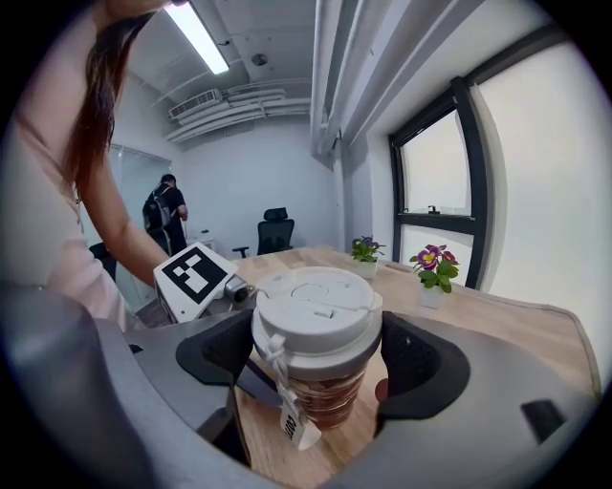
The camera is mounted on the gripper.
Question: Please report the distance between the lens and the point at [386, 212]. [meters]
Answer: 1.39 meters

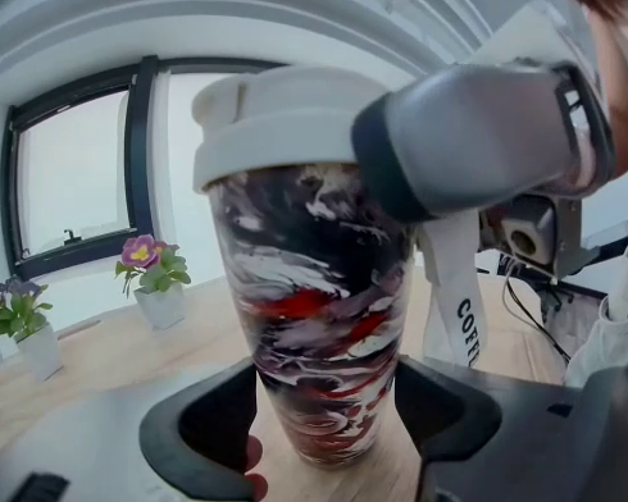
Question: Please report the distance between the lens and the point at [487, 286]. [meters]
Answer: 0.32 meters

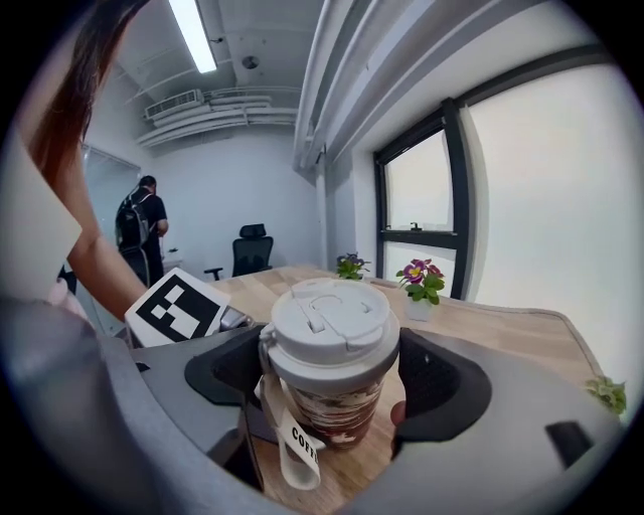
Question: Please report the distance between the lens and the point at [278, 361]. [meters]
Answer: 0.06 meters

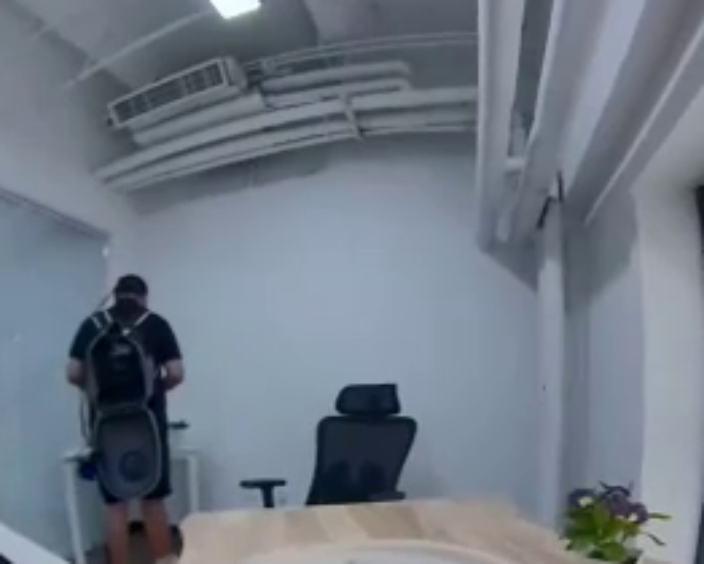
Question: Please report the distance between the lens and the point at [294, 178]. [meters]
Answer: 3.11 meters

